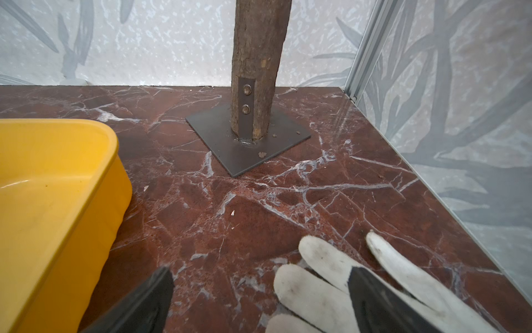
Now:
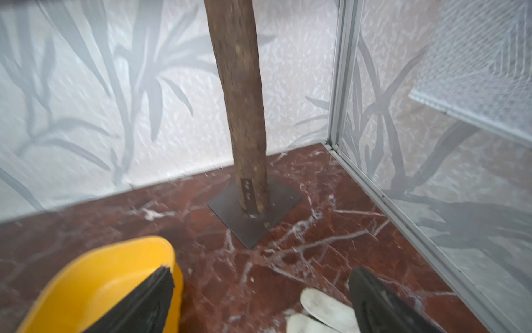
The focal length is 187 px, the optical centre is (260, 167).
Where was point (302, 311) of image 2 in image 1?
[299, 263]
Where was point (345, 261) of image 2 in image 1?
[360, 213]
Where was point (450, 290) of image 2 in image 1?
[496, 269]
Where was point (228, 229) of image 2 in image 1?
[209, 151]
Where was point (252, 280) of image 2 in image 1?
[232, 213]
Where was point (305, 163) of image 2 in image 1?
[318, 102]
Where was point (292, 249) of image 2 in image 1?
[292, 187]
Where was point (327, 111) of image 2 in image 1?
[355, 50]
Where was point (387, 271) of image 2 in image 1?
[415, 234]
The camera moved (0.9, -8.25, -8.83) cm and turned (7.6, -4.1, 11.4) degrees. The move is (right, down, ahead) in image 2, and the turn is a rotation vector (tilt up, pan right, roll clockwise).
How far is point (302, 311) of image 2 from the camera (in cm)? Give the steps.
Same point in image 1: (299, 263)
Lens distortion: small, but non-square pixels can throw off triangulation
Estimated depth ~ 24.2 cm
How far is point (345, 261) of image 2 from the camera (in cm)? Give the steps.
Same point in image 1: (360, 213)
Lens distortion: small, but non-square pixels can throw off triangulation
Estimated depth ~ 28.2 cm
